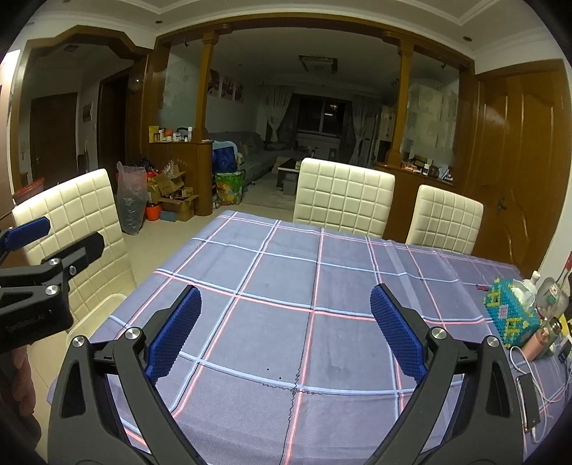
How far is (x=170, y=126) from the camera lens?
2400mm

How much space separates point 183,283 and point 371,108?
226.19 inches

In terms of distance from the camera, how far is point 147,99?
6.462ft

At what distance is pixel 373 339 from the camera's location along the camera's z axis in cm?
34.4

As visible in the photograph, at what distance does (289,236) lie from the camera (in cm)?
66.7

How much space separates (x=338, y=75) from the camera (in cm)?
382.3

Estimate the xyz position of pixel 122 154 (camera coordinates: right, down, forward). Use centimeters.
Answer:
(-232.4, -106.5, 236.9)

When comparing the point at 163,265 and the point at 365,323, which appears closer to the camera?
the point at 365,323

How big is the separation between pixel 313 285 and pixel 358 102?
18.374 ft

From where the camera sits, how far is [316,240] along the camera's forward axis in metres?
0.665

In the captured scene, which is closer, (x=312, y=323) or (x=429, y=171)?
(x=312, y=323)

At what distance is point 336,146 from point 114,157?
15.665 ft

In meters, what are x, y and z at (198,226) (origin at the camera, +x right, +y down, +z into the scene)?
(-0.941, -0.029, 2.276)

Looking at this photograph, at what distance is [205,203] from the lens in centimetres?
246.4

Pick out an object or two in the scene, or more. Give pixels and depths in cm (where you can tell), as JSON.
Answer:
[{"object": "beaded tissue box", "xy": [511, 311]}, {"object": "phone", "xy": [529, 401]}, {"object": "plastic bag", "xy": [131, 200], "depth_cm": 187.0}]

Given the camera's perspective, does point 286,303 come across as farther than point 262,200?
No

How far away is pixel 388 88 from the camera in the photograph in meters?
3.821

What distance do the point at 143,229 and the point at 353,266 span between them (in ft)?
7.530
